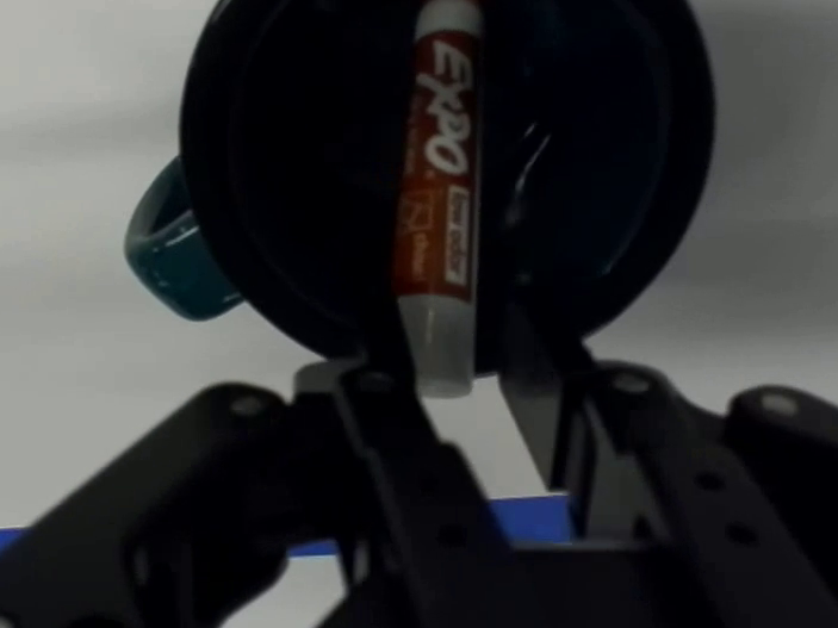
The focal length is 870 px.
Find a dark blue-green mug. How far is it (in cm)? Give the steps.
Position in the image: (262, 219)
Opposite edges: (199, 38), (689, 220)
Apparent span = sqrt((689 - 199)^2 + (220 - 38)^2) = 523 px
True span: about 10.2 cm
Depth = focal length * true span / apparent span = 870 * 10.2 / 523 = 17.0 cm
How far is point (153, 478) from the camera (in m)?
0.104
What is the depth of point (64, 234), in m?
0.285
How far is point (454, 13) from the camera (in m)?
0.189
